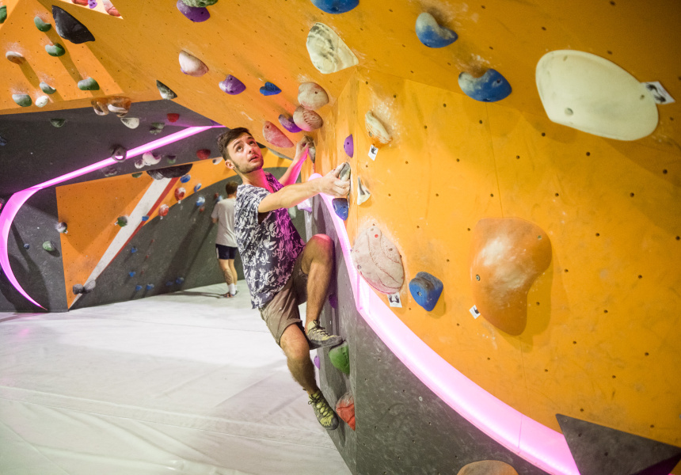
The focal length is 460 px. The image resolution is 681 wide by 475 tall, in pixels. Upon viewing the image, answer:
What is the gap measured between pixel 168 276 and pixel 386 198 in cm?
490

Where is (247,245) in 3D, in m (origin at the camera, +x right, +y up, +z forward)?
(-0.41, -0.04, 2.02)

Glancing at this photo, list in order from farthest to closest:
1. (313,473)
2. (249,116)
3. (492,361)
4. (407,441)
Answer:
(249,116)
(313,473)
(407,441)
(492,361)

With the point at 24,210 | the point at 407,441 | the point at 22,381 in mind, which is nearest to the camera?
the point at 407,441

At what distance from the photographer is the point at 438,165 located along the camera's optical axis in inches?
52.7

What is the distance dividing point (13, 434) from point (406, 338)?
6.82 ft

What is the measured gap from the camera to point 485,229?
1.24 m

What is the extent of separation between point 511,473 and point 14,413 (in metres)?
2.57

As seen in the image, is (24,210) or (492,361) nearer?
(492,361)

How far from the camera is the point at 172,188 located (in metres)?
5.43

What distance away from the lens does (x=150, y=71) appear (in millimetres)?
2406

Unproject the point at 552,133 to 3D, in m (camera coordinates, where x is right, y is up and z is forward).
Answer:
(0.50, 0.24, 1.08)

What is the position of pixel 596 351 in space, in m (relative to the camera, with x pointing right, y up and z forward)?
(0.63, -0.28, 1.14)

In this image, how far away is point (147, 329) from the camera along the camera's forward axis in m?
4.07

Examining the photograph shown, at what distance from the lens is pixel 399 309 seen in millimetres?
1544

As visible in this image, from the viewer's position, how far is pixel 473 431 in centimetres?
140

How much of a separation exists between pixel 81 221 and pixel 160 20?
150 inches

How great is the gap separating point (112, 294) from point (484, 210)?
5070 millimetres

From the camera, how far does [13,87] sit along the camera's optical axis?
2.78m

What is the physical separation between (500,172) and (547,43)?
372 mm

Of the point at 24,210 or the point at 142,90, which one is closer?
the point at 142,90

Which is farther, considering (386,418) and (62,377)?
(62,377)

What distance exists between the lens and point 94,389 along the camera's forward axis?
2.80m
